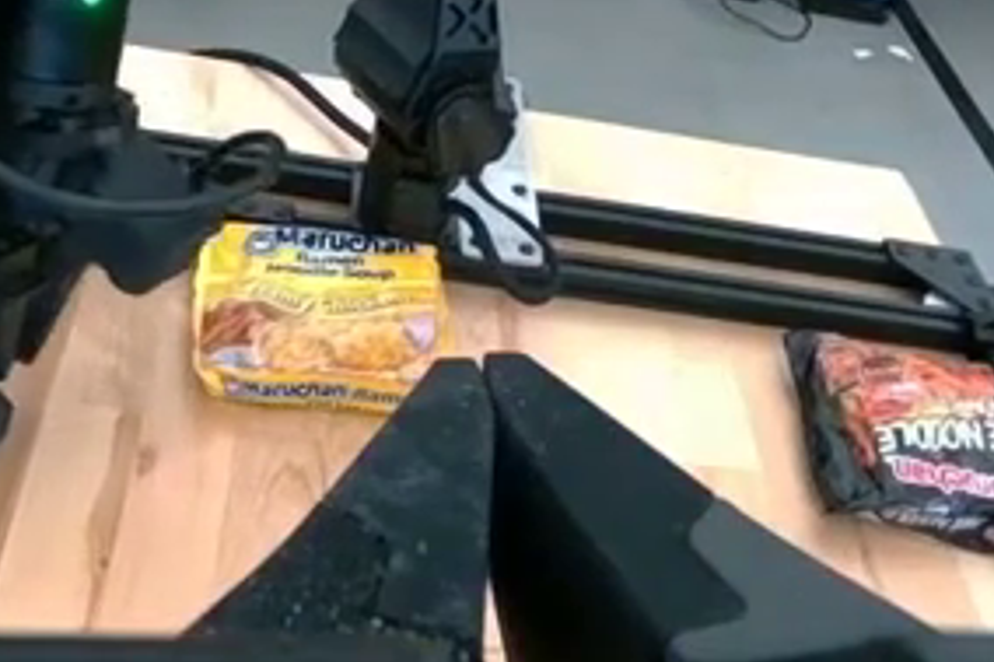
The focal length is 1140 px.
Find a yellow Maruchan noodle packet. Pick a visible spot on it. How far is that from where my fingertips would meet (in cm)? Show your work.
Where the fingertips would meet: pixel (472, 401), depth ≈ 10.9 cm
Yellow Maruchan noodle packet: pixel (323, 309), depth ≈ 59.1 cm
Forward = object depth - fingertip depth = 59.1 - 10.9 = 48.2 cm
Right of the fingertips ≈ -3.1 cm
Down from the fingertips ≈ 3.5 cm
Total distance = √(forward² + right² + down²) = √(48.2² + (-3.1)² + 3.5²) = 48.4 cm
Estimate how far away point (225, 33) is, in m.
2.273
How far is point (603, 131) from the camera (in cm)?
79.5
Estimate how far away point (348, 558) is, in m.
0.066
